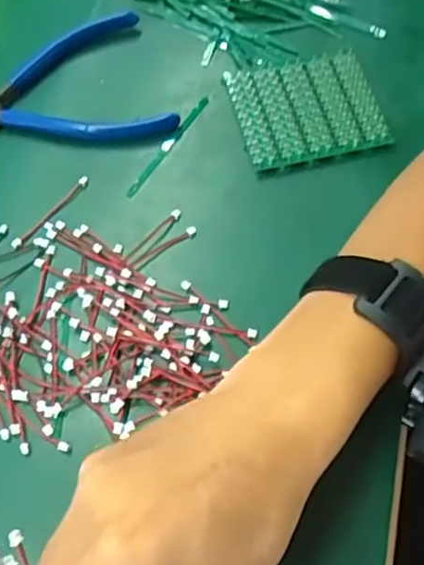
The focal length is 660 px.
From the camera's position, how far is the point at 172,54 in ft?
1.508

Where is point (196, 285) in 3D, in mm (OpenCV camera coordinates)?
(-7, 1, 359)

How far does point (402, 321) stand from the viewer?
26.5cm

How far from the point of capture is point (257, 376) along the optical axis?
26.6 cm

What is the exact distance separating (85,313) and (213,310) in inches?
2.65

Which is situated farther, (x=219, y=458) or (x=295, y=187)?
(x=295, y=187)

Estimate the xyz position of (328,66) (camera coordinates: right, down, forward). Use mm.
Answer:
(78, -144, 426)

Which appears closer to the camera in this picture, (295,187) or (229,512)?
(229,512)

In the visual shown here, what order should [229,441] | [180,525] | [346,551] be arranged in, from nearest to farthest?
[180,525] → [229,441] → [346,551]

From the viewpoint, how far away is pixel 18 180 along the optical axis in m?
0.402

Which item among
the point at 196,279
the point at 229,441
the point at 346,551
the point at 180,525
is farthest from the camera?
the point at 196,279

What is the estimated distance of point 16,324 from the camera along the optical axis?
13.86 inches

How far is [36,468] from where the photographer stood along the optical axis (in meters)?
0.323

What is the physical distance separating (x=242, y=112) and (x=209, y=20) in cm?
9.1

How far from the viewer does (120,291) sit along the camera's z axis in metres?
0.358

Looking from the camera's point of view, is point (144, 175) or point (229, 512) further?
point (144, 175)

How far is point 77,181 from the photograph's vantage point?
0.400 meters

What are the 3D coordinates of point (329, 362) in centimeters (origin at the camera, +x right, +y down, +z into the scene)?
(4.7, 3.2, 25.8)

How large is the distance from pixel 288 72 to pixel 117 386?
23.5 cm

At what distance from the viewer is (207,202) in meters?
0.385

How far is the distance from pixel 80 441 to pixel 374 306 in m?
0.156

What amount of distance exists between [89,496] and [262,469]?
59mm

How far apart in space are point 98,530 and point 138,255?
180 mm
